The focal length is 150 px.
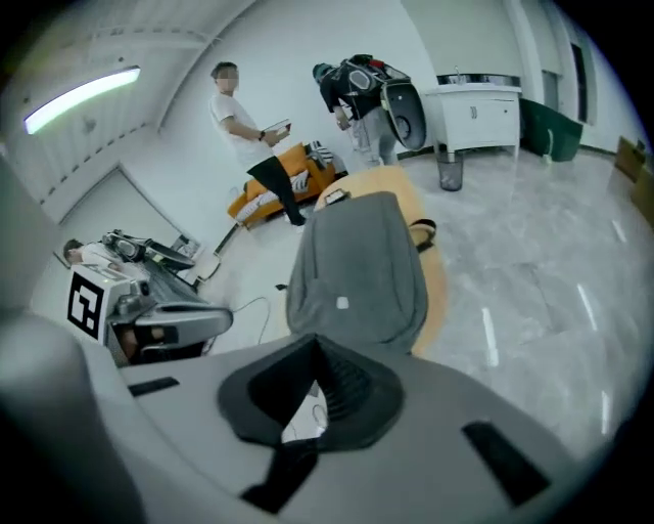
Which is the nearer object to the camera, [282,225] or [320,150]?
[320,150]

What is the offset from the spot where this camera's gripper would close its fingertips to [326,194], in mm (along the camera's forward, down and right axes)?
(679, -402, 29)

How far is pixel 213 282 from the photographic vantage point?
6.540ft

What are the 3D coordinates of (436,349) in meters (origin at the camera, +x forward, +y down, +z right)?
(0.514, 0.376, 0.484)

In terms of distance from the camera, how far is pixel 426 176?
3.970 ft

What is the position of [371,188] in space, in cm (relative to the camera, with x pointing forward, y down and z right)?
(63.1, -31.7, 21.7)

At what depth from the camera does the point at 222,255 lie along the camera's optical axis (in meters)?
2.459

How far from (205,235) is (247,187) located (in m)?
1.275

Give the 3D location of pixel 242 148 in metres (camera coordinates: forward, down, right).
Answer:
(0.916, -0.818, -0.582)

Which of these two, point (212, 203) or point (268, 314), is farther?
point (212, 203)

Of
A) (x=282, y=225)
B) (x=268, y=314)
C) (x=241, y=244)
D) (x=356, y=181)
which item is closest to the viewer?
(x=356, y=181)

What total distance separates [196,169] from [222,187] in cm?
61.1

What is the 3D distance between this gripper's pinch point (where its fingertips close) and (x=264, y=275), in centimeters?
145.9

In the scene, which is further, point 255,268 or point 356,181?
point 255,268

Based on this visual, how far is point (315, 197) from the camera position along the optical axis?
196.1cm

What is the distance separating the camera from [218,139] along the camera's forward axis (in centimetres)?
172.6

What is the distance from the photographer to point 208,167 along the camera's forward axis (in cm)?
209.4

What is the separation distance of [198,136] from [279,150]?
1432mm

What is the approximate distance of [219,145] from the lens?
1804 millimetres

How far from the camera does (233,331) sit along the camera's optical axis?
119.4 cm

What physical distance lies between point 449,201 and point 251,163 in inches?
59.68

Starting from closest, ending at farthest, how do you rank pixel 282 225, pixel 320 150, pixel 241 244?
pixel 320 150
pixel 282 225
pixel 241 244

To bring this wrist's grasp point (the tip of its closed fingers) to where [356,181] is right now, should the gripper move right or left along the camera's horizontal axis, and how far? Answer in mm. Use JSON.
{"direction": "right", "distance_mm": 182}

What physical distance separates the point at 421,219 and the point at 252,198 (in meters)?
2.331

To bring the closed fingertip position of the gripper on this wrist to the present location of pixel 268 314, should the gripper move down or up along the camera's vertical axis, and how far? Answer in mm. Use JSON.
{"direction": "down", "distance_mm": 367}

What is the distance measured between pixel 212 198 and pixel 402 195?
3.278 meters

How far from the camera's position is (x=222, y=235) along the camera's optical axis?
108.41 inches
